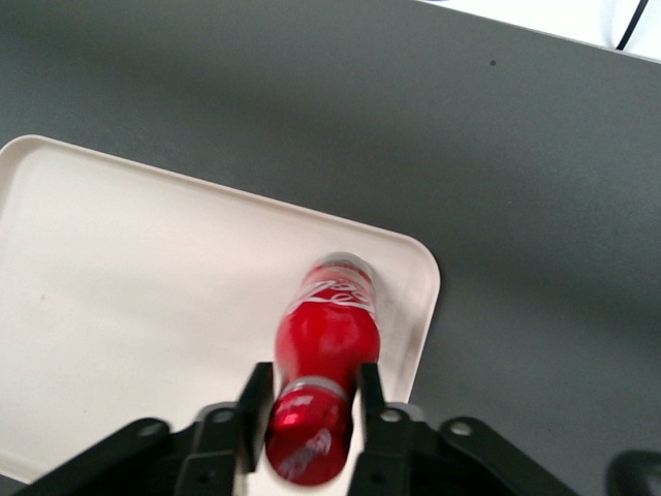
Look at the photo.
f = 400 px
distance camera to the coke bottle = 157 mm
the spot at pixel [646, 358] distance to camera = 289 mm
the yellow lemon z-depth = yellow lemon not found
